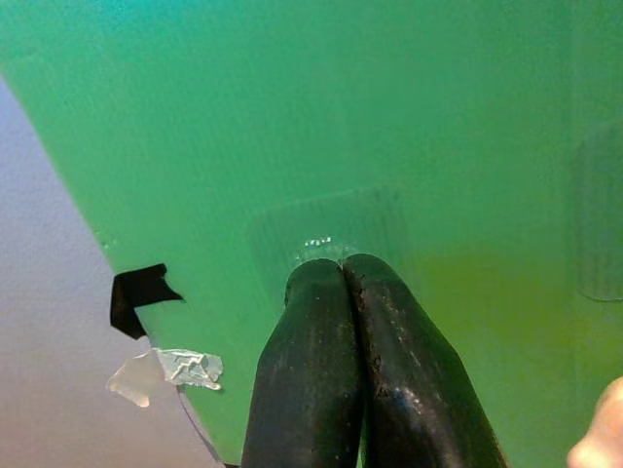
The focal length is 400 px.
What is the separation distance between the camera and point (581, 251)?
4.71 inches

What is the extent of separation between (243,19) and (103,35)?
0.143ft

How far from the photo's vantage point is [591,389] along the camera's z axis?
14.3 centimetres

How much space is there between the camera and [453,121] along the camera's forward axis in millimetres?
111

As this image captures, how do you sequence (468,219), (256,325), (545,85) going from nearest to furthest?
(545,85) → (468,219) → (256,325)

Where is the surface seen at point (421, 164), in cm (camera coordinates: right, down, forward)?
(3.3, -1.9, 11.8)

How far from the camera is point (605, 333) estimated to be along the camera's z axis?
13.1cm

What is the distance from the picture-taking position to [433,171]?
118mm

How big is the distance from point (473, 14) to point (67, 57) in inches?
4.69

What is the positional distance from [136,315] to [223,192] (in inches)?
3.38

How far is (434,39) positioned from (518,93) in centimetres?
2.7

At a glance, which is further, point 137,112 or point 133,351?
point 133,351

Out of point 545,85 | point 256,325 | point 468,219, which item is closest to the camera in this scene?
point 545,85

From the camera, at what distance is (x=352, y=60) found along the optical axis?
0.360 feet

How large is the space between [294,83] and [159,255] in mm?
91

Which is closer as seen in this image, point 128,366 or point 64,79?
point 64,79

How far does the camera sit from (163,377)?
7.86 inches

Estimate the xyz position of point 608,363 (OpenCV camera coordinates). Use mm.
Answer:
(104, 47, 136)

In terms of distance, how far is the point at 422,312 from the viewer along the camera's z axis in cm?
7.0

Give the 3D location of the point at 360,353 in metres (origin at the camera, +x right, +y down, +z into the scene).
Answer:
(0.008, 0.021, 0.065)

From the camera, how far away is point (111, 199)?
15.2 cm

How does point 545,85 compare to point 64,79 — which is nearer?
point 545,85

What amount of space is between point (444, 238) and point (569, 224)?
0.118ft
